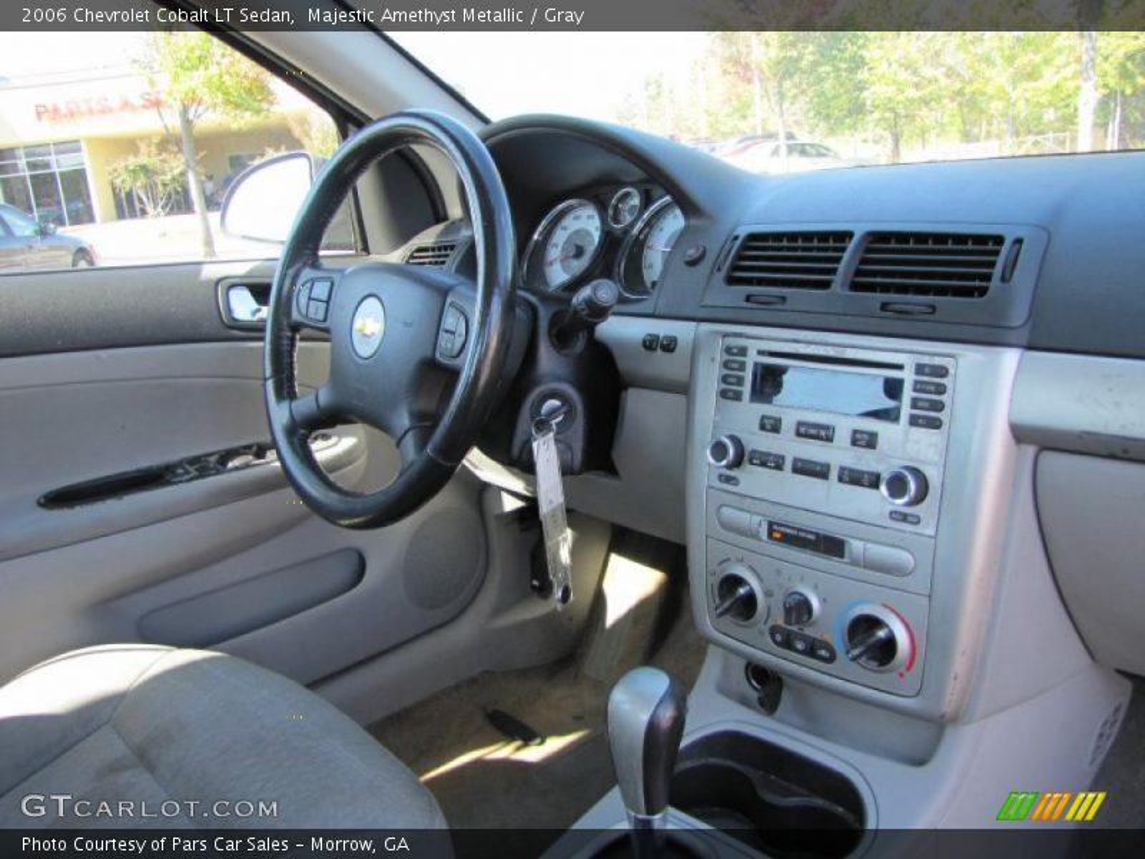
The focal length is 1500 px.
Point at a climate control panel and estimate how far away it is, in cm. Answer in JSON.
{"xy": [817, 619], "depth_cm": 134.1}
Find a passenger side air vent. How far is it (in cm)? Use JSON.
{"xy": [928, 264], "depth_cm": 127.8}
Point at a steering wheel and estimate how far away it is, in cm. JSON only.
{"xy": [392, 331], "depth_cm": 138.4}
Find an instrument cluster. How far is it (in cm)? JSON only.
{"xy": [604, 241], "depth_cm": 163.7}
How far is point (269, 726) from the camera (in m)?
1.28
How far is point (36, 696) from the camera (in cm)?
134.5
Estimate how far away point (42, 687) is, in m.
1.36
